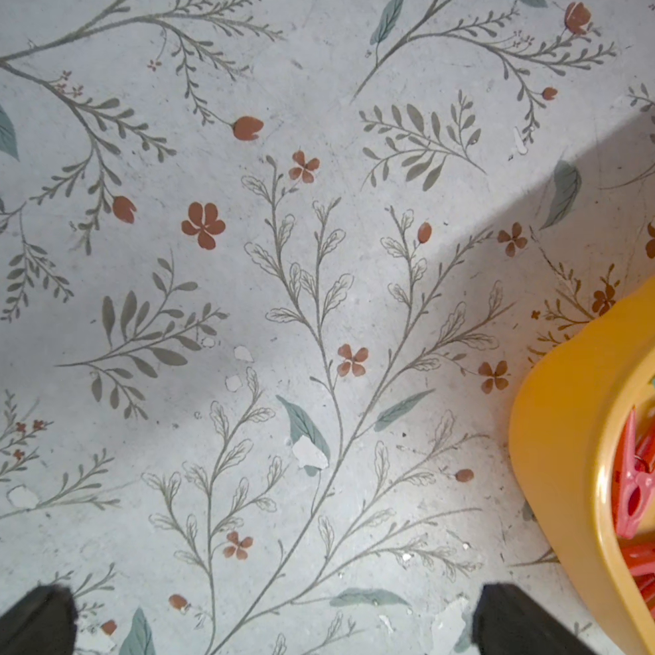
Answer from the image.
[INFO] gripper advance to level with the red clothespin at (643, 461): 3.4 in
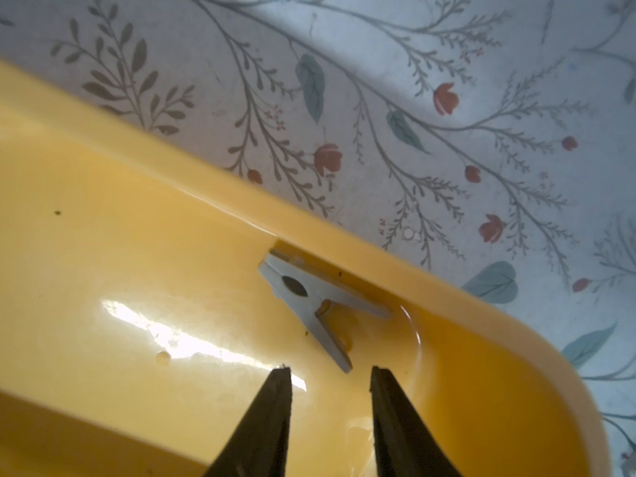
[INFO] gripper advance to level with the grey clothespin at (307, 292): 1.0 in
